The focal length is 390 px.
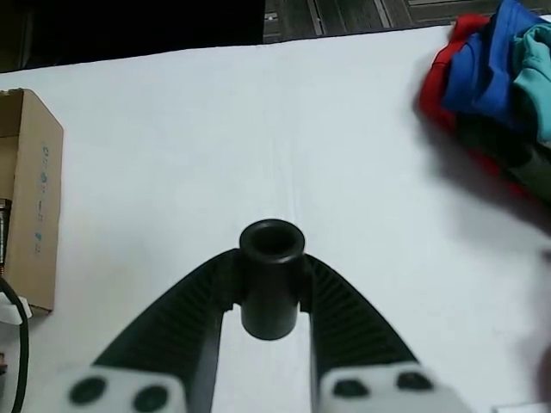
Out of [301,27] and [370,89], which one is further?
[301,27]

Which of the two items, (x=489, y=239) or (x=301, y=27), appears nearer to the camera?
(x=489, y=239)

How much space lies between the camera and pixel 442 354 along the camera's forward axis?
0.263m

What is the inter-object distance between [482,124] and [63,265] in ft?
1.078

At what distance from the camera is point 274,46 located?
0.367 meters

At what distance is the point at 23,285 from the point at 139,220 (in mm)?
86

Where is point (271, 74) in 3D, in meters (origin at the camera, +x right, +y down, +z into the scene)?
(-0.011, -0.121, 0.355)

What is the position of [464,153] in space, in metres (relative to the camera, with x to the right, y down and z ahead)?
(0.152, -0.045, 0.327)

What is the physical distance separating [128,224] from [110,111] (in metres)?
0.108

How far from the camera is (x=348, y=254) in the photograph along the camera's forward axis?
11.42 inches

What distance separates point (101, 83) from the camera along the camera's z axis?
0.347 metres

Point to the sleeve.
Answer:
(271, 302)

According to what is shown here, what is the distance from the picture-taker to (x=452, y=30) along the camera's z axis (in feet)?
1.259

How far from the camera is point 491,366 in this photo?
0.851 ft

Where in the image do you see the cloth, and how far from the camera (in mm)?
[491,95], 276 mm

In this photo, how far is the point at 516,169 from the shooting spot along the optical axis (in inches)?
10.71

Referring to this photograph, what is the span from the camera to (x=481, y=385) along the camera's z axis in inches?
10.03

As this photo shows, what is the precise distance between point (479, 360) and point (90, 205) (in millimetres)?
302
